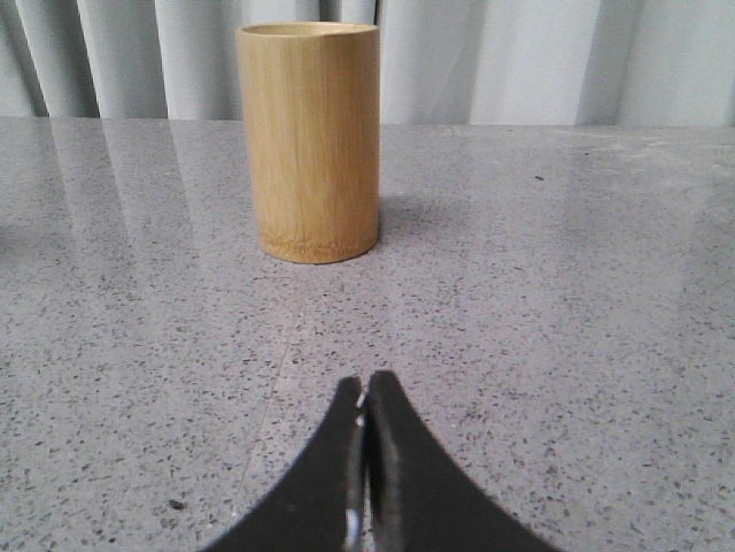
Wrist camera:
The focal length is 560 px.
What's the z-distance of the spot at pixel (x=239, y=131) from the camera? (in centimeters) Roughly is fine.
About 62 centimeters.
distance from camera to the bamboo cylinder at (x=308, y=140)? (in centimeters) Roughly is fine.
About 31 centimeters.
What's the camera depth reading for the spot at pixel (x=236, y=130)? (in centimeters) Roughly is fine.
About 63 centimeters.
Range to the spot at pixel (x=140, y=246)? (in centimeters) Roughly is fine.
About 36 centimeters.
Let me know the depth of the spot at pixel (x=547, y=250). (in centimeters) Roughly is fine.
About 36 centimeters.
